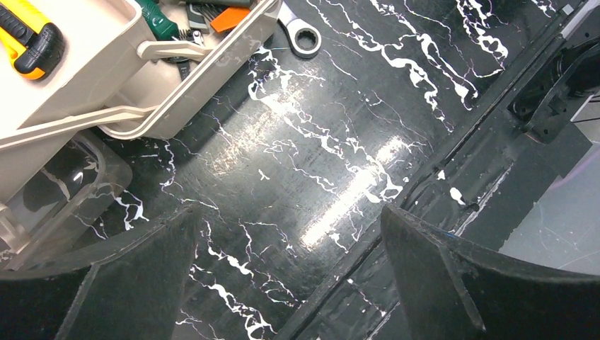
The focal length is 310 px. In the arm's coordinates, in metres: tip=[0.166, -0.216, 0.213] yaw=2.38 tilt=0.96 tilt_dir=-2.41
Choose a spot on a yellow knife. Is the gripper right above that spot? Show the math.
Yellow knife: pixel (32, 32)
Where the gripper would land: (272, 203)
Offset right in the picture: about -0.162 m
Offset up in the picture: about 0.111 m
Picture right, in the arm's axes = (cos(yaw), sin(yaw)) = (cos(2.38), sin(2.38)) = (-0.724, 0.690)
Picture up, in the arm's axes = (-sin(yaw), cos(yaw)) = (-0.690, -0.724)
Move = offset right * picture right + offset up * picture up = -0.162 * (-0.724, 0.690) + 0.111 * (-0.690, -0.724) = (0.041, -0.192) m
Goal = tip + move = (0.166, -0.216) + (0.041, -0.192) = (0.207, -0.408) m
Distance to move = sqrt(0.041^2 + (-0.192)^2) = 0.196 m
Lined up (within 0.02 m)? 0.196 >= 0.02, so no
